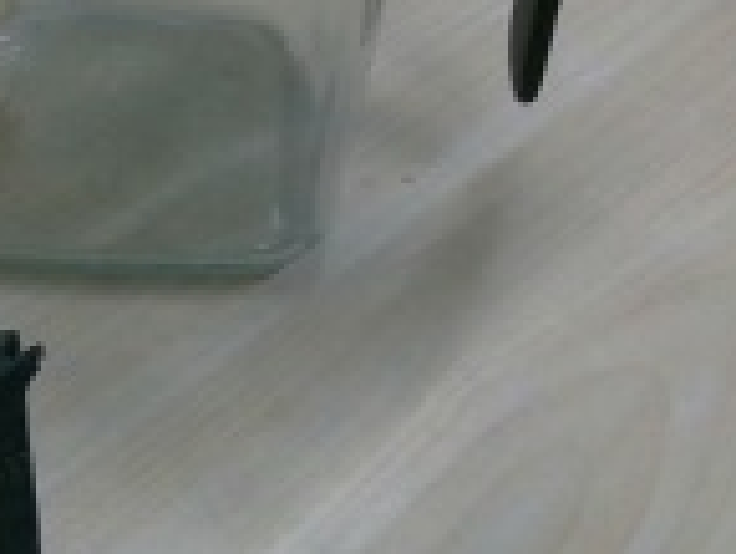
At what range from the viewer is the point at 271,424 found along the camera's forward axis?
0.16 metres

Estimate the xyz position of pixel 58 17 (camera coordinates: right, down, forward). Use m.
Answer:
(-0.039, -0.032, 0.136)

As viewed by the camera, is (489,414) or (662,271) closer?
(489,414)

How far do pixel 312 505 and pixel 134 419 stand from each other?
28 millimetres

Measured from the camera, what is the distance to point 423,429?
0.16 m

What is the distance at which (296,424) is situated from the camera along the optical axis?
0.524 ft

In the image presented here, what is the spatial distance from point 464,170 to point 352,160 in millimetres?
20

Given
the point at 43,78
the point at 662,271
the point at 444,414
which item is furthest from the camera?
the point at 662,271

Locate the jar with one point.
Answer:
(104, 33)

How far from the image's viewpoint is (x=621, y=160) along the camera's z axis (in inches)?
8.23

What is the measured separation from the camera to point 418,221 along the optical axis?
0.19m

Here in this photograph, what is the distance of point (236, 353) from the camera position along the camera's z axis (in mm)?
166

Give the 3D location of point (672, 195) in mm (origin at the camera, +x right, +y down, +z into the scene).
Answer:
(56, -15, 205)

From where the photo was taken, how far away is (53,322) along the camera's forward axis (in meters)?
0.16

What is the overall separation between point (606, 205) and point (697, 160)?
1.02 inches

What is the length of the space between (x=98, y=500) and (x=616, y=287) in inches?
3.63

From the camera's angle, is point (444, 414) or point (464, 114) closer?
point (444, 414)

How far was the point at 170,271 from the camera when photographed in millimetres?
174
